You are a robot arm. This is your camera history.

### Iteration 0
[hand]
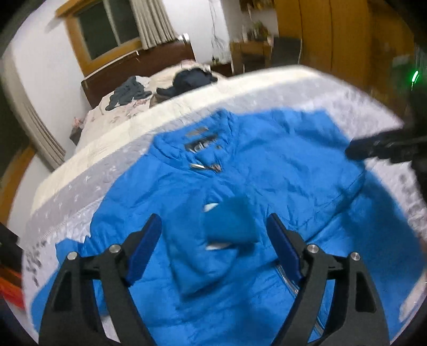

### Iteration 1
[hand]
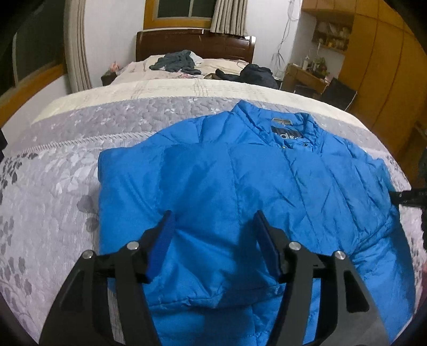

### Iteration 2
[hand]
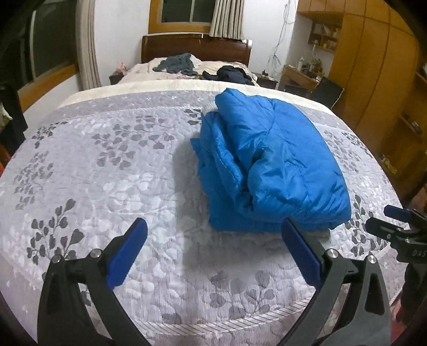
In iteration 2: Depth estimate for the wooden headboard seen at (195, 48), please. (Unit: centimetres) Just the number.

202.0

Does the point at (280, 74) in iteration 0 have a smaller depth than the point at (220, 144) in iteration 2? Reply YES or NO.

NO.

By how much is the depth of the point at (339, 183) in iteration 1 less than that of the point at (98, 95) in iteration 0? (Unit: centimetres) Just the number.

162.8

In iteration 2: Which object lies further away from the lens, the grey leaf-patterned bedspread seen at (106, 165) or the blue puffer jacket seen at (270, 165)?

grey leaf-patterned bedspread

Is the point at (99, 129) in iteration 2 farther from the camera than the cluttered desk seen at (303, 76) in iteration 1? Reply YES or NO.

NO.

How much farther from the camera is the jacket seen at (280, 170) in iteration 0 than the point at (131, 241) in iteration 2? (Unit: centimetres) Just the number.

14.7

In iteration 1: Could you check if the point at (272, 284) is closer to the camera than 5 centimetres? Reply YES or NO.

NO.

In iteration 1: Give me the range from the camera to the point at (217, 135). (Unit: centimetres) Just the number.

21.3

